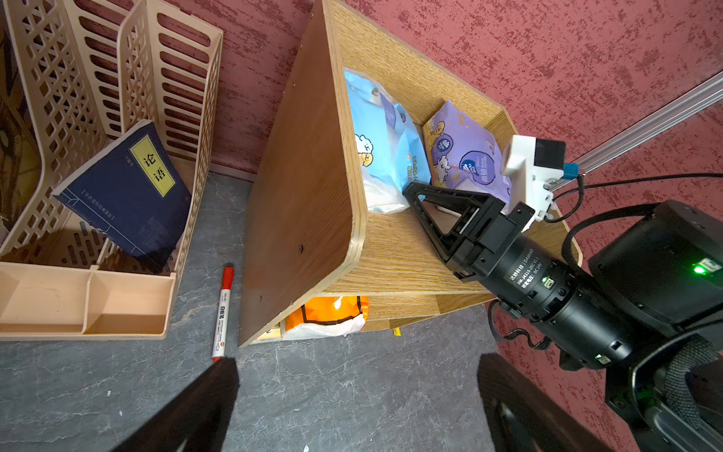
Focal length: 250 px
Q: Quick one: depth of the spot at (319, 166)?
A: From the viewpoint of this photo, the spot at (319, 166) is 7.7 inches away.
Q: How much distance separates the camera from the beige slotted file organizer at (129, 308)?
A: The camera sees the beige slotted file organizer at (129, 308) at a depth of 14.7 inches.
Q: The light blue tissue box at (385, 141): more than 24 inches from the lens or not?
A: No
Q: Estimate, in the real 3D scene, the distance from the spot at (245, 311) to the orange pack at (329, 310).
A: Measured in 3D, the distance from the spot at (245, 311) to the orange pack at (329, 310) is 7.7 inches.
